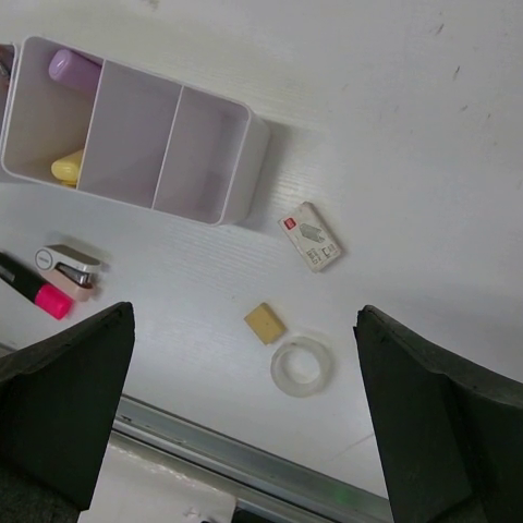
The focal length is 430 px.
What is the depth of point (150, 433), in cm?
45.0
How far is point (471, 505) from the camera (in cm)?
7.1
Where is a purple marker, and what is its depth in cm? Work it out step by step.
Location: (74, 71)
Endpoints: (69, 86), (83, 57)
Size in pixels = sqrt((83 - 69)**2 + (86 - 57)**2) = 32 px
Actual size ~ 2.3 cm
Distance = focal length * actual size / size in pixels = 430 * 2.3 / 32 = 30.9 cm
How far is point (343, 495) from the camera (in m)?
0.40
